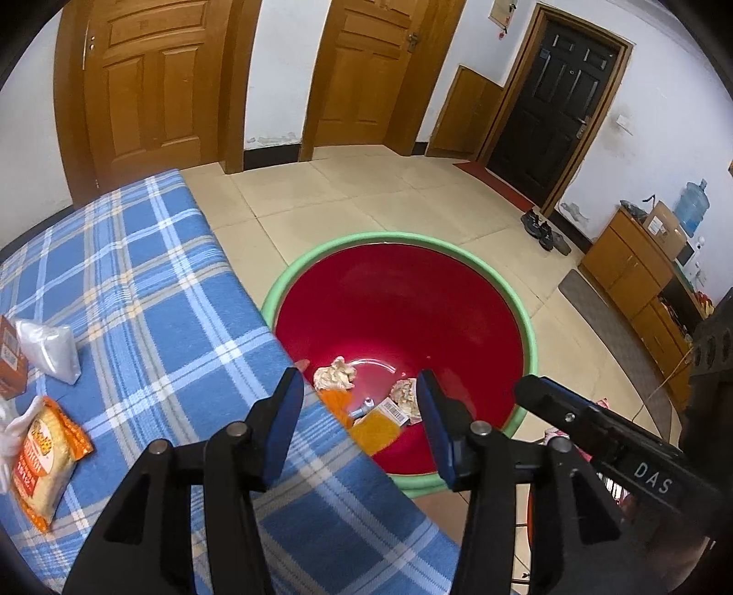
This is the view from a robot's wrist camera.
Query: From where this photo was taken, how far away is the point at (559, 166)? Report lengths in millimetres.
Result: 1846 mm
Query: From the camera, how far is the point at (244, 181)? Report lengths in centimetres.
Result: 128.1 cm
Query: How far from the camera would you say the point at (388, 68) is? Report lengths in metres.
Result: 1.478 m
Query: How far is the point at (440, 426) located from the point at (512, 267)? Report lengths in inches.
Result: 58.4 in
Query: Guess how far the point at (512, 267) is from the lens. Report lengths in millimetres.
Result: 1333 mm
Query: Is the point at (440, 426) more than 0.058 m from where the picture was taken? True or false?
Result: true
